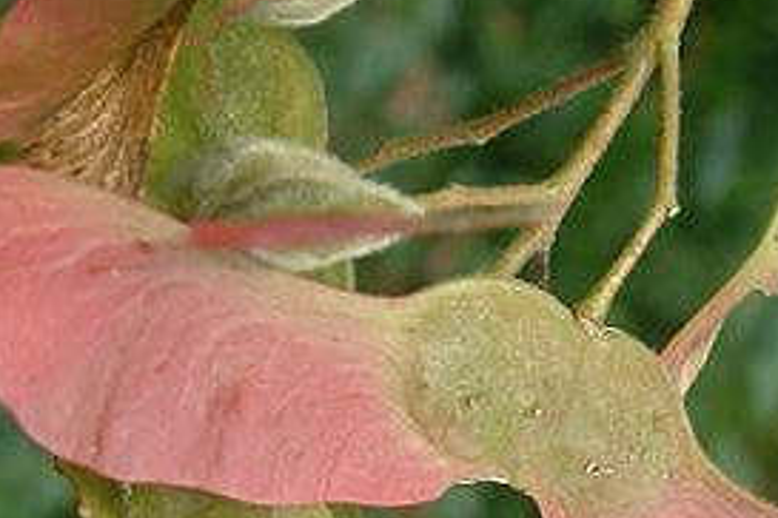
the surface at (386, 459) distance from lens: 20.1 cm.
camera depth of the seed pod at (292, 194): 20.4 cm.
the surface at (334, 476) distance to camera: 19.8 cm.
